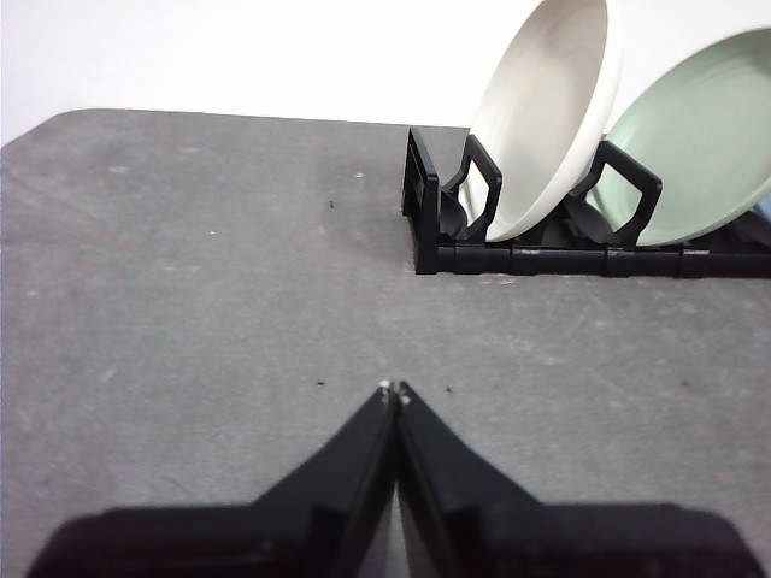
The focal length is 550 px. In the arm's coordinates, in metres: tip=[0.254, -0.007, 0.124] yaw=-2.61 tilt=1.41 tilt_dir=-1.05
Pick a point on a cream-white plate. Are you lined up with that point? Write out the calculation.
Cream-white plate: pixel (548, 114)
Where the gripper would land if lowered straight down: below the picture
Offset right in the picture ≈ 0.119 m
Offset up in the picture ≈ 0.339 m
Picture right, in the arm's axes = (cos(yaw), sin(yaw)) = (cos(-2.61), sin(-2.61)) = (-0.862, -0.507)
Picture up, in the arm's axes = (-sin(yaw), cos(yaw)) = (0.507, -0.862)
Move = offset right × picture right + offset up × picture up = 0.119 × (-0.862, -0.507) + 0.339 × (0.507, -0.862) = (0.069, -0.353) m
New position = tip + move = (0.254, -0.007) + (0.069, -0.353) = (0.323, -0.360) m
Distance to move = √(0.069² + (-0.353)²) = 0.360 m
Lined up (within 0.02 m)? 0.360 ≥ 0.02, so no
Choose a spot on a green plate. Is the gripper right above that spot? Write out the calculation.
Green plate: pixel (699, 137)
Where the gripper would land if lowered straight down: below the picture
Offset right in the picture ≈ 0.258 m
Offset up in the picture ≈ 0.366 m
Picture right, in the arm's axes = (cos(yaw), sin(yaw)) = (cos(-2.61), sin(-2.61)) = (-0.862, -0.507)
Picture up, in the arm's axes = (-sin(yaw), cos(yaw)) = (0.507, -0.862)
Move = offset right × picture right + offset up × picture up = 0.258 × (-0.862, -0.507) + 0.366 × (0.507, -0.862) = (-0.037, -0.446) m
New position = tip + move = (0.254, -0.007) + (-0.037, -0.446) = (0.217, -0.453) m
Distance to move = √((-0.037)² + (-0.446)²) = 0.448 m
Lined up (within 0.02 m)? 0.448 ≥ 0.02, so no
